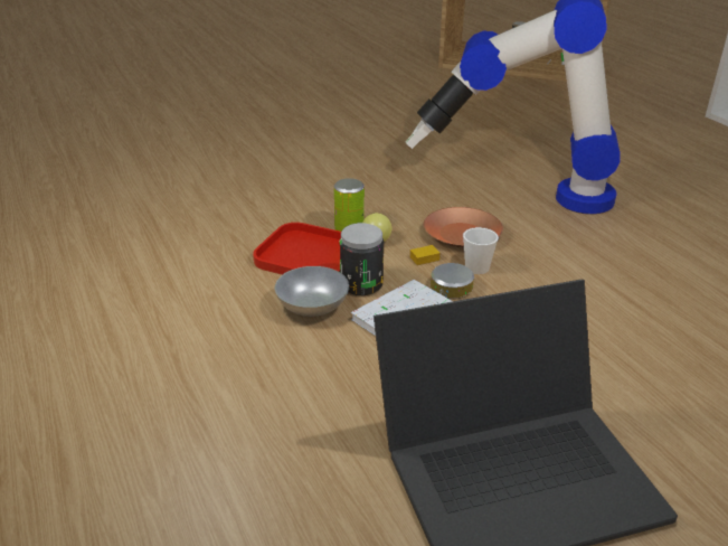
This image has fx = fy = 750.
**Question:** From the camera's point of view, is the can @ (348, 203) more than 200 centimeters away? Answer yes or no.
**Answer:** No.

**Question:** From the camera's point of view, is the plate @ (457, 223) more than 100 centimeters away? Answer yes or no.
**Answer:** Yes.

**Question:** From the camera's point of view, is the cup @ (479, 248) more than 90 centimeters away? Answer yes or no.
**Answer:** Yes.

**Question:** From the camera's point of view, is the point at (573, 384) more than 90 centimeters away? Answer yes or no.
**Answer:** Yes.

